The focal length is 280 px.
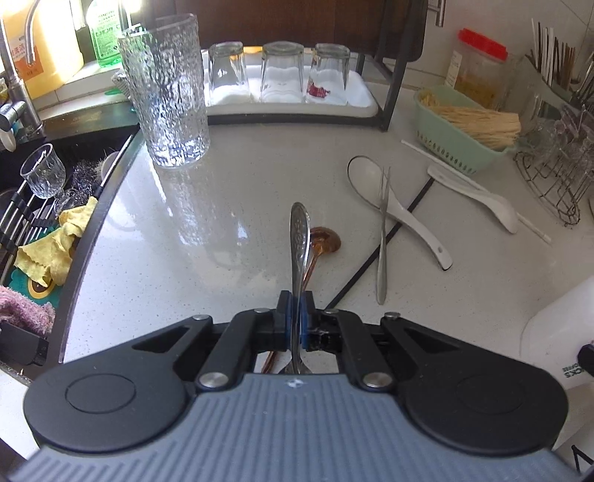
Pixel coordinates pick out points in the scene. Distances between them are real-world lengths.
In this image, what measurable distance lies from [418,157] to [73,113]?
639 millimetres

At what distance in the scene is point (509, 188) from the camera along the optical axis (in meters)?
0.32

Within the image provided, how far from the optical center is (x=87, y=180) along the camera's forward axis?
0.34 meters

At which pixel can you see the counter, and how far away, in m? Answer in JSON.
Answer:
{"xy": [223, 223], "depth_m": 0.250}

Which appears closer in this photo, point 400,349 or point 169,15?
point 400,349

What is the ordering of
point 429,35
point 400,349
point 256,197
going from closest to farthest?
point 400,349, point 256,197, point 429,35

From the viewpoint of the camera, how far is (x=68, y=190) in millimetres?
332

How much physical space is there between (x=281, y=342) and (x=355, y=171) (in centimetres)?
20.8

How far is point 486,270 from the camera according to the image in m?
0.23

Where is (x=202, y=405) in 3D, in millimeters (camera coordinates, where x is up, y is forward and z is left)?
(-36, 47, 20)

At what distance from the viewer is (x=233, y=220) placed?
9.93 inches

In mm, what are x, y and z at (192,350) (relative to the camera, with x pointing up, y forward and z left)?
(-35, 73, 31)

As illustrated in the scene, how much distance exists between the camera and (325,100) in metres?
0.35

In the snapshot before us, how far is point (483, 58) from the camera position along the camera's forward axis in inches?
11.98

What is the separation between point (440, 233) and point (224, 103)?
0.32 m

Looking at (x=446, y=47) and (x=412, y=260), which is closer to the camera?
(x=412, y=260)

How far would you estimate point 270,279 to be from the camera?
0.22m

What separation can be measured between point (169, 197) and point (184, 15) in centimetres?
19.7
